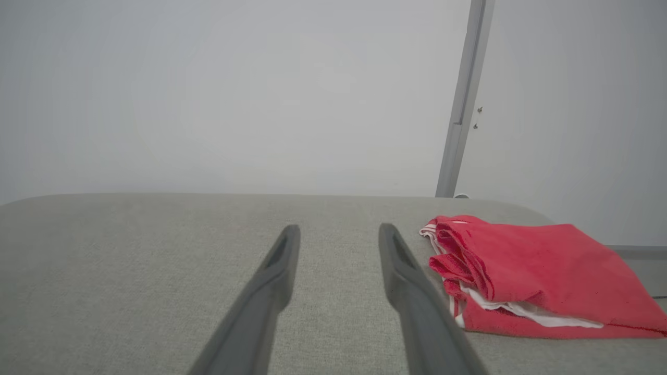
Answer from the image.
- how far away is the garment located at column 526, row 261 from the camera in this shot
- 25.1 centimeters
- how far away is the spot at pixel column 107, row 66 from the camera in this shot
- 51.8 centimeters
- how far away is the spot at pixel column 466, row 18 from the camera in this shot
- 50.1 centimeters
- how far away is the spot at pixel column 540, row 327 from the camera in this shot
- 21.4 centimeters
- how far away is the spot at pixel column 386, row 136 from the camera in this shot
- 60.1 centimeters
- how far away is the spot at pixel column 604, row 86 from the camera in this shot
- 56.6 centimeters
